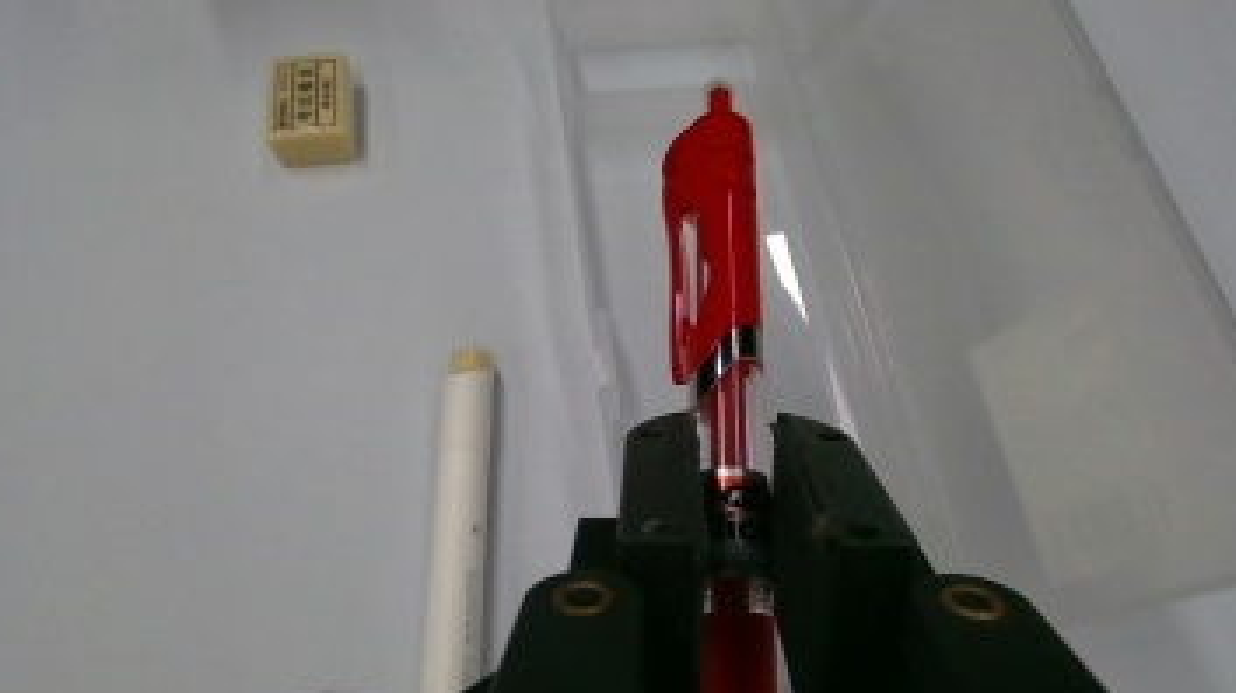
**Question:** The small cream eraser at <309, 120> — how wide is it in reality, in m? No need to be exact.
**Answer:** 0.02m

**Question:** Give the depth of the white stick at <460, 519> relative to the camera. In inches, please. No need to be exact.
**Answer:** 7in

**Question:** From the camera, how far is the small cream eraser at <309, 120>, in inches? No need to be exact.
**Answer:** 9in

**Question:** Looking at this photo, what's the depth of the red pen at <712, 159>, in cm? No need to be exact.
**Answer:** 11cm

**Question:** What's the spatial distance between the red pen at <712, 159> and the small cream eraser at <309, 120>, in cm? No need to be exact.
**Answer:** 17cm

